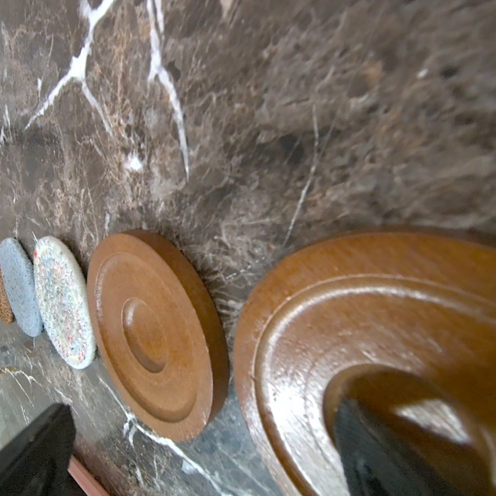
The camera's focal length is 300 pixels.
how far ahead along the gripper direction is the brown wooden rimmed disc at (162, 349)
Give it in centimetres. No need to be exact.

6

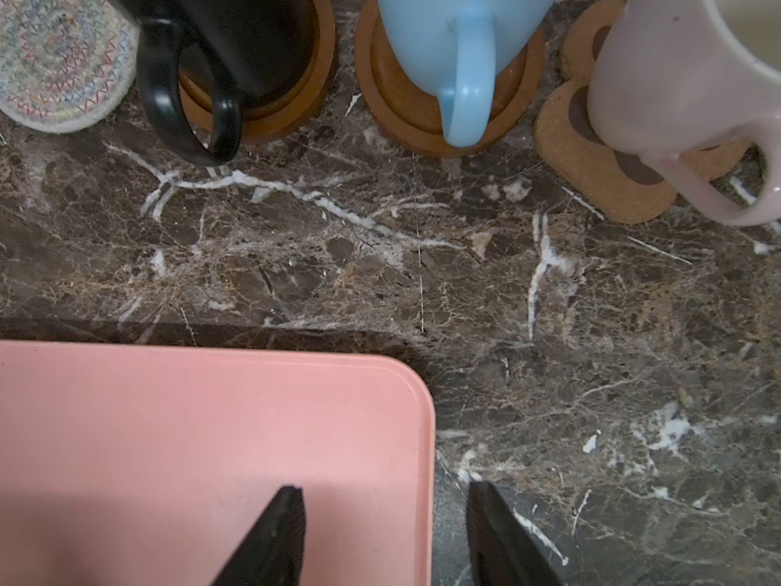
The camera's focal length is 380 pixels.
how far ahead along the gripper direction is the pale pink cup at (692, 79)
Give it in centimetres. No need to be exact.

9

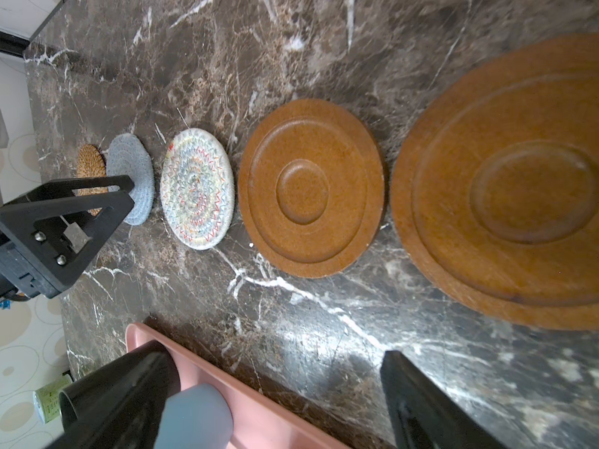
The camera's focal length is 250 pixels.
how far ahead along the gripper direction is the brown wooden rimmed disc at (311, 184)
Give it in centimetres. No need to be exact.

10

